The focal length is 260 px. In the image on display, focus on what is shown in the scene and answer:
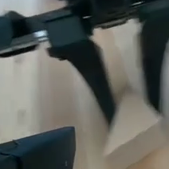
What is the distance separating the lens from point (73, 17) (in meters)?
0.160

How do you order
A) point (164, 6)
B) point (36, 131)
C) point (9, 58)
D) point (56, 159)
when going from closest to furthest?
1. point (56, 159)
2. point (164, 6)
3. point (36, 131)
4. point (9, 58)

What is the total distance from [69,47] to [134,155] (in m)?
0.081

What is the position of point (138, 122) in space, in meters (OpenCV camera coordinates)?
(0.036, 0.025, 0.167)

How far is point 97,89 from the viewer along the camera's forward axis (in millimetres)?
176

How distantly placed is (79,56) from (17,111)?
0.093 metres

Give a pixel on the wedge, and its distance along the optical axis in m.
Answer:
(130,142), 0.161 m

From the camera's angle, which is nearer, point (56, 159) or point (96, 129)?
point (56, 159)

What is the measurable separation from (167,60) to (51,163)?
0.565 feet

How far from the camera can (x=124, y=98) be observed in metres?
0.187

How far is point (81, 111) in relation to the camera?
21.0 cm

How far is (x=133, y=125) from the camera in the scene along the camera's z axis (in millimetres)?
167

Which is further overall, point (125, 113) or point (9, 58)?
point (9, 58)

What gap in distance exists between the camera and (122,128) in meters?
0.168

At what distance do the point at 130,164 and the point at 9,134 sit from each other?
0.102 m

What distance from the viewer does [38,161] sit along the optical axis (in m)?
0.071

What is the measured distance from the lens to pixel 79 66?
6.61 inches

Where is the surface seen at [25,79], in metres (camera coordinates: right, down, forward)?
(-0.055, -0.005, 0.255)
